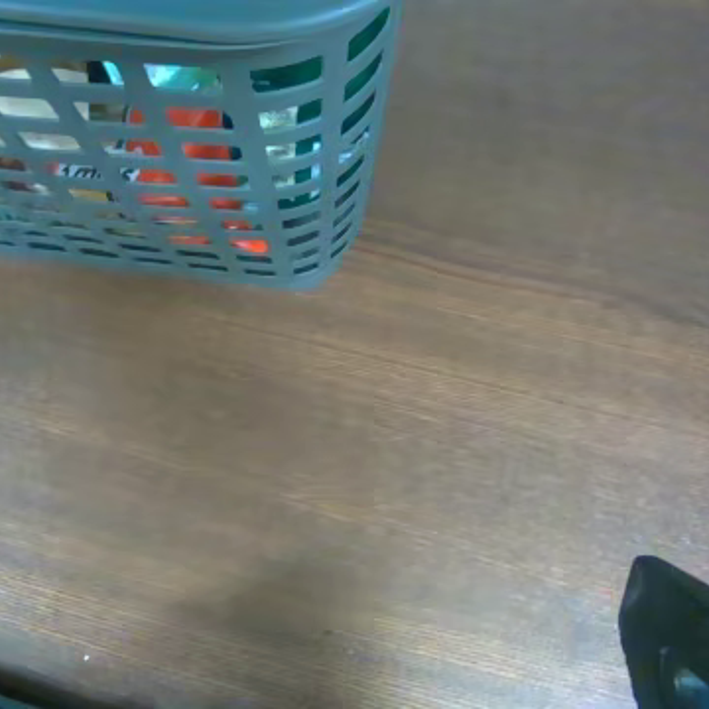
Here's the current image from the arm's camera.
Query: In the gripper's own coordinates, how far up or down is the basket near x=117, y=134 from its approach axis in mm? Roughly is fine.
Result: 44 millimeters up in the wrist view.
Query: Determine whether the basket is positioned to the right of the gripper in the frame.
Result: No.
